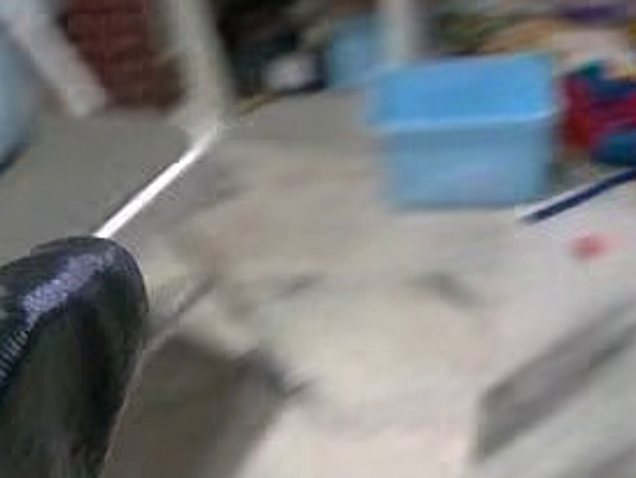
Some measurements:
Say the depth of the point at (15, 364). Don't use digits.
seven centimetres
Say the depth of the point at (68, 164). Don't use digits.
one hundred four centimetres
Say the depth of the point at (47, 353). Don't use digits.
eight centimetres
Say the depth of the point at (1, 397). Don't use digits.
seven centimetres
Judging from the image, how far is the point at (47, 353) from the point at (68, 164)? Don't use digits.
one hundred centimetres
